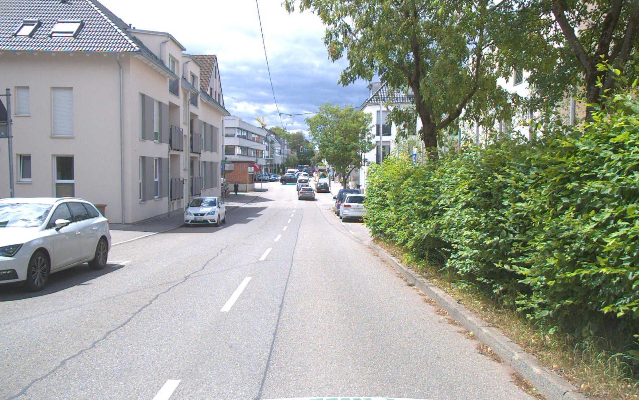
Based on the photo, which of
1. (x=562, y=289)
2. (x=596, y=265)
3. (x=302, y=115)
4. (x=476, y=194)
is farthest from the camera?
(x=302, y=115)

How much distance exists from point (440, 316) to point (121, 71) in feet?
70.6

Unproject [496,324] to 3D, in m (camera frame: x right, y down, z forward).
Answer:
(1.95, 1.31, 5.98)

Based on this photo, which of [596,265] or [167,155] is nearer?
[596,265]

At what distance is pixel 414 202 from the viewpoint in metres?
10.3

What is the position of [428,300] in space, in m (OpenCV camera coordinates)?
(1.61, 1.42, 8.00)

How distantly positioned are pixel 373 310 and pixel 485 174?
7.37ft

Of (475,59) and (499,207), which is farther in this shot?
(475,59)

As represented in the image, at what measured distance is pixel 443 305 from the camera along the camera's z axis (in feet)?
24.9

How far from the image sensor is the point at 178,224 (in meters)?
26.7

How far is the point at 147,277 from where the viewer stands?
32.9 ft

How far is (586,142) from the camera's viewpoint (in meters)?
4.12

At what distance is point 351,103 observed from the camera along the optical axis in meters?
44.0

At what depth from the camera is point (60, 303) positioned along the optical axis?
778 cm

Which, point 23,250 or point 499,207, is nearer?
point 499,207

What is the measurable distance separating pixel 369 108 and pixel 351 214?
26.3 metres

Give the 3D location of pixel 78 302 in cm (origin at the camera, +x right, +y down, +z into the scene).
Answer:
(-342, 139, 773)

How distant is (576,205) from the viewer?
4.11 meters

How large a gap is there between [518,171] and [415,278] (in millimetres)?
4757

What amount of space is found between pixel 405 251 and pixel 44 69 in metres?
19.3

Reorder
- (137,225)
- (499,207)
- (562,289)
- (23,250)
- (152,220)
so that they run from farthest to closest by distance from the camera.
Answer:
(152,220) → (137,225) → (23,250) → (499,207) → (562,289)

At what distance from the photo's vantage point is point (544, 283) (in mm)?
4979

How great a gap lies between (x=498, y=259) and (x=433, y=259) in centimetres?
435
